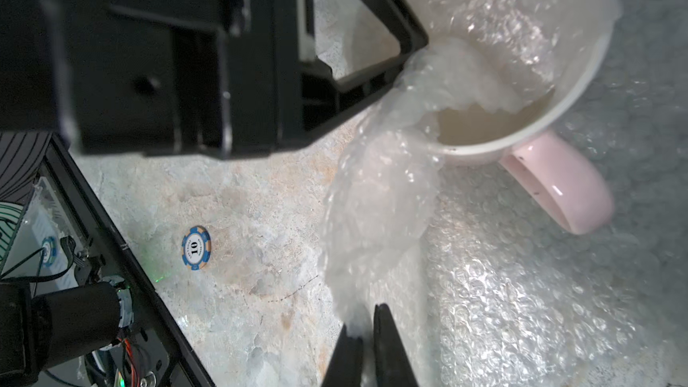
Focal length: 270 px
fingertip-to-mug located at <554, 172> lateral offset (millimetres; use signs: + is right): 61
the mug located at <554, 172> depth from viewpoint (millimetres): 87
